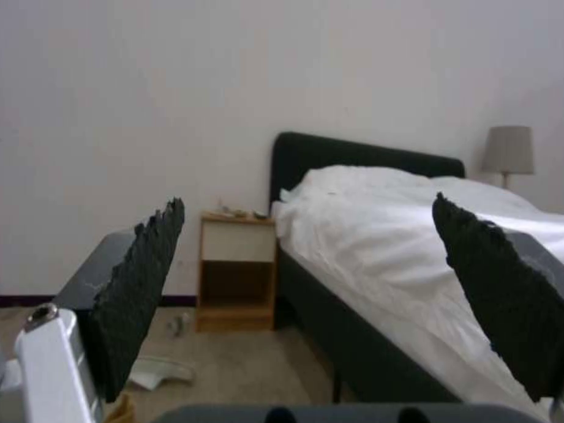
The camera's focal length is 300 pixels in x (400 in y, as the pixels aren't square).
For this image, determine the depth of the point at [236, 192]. Approximately 1.85 meters
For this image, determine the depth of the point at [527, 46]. Approximately 2.27 meters
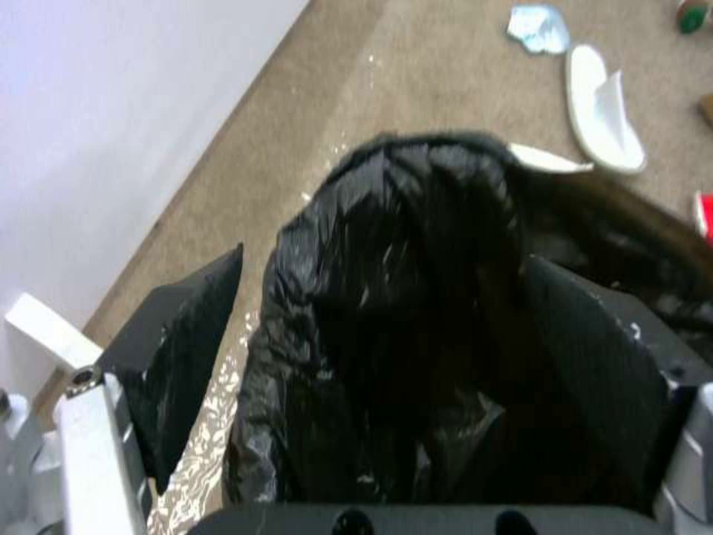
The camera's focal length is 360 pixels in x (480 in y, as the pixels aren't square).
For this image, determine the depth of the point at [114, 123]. Approximately 0.39 meters
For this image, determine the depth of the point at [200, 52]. Approximately 0.48 meters
